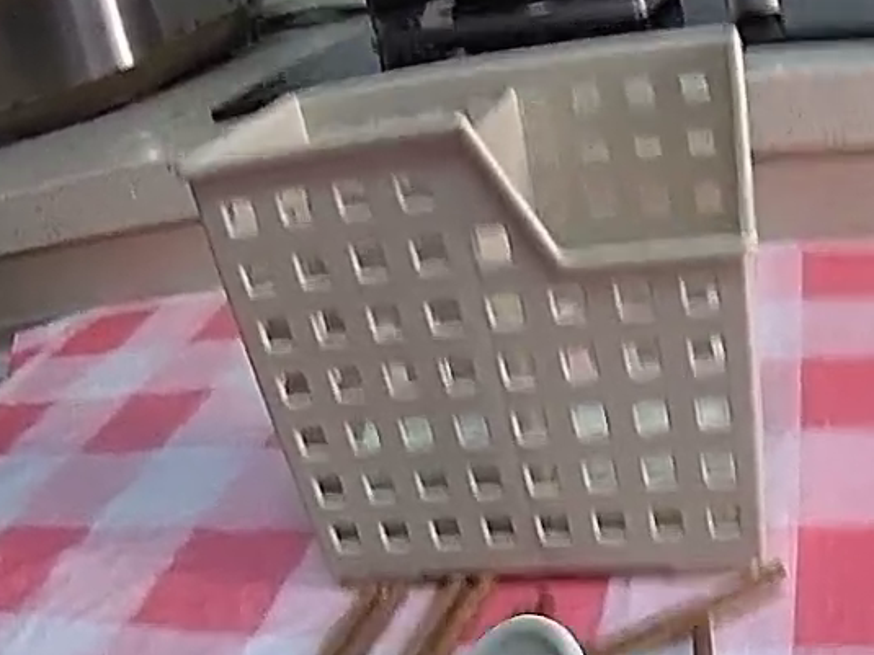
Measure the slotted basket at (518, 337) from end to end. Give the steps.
Physical size: about 16.1 cm
Endpoints: (460, 63), (497, 571)
Apparent size = sqrt((497 - 460)^2 + (571 - 63)^2) = 509 px
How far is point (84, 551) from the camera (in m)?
0.374
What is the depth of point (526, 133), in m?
0.306
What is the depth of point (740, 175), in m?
0.278
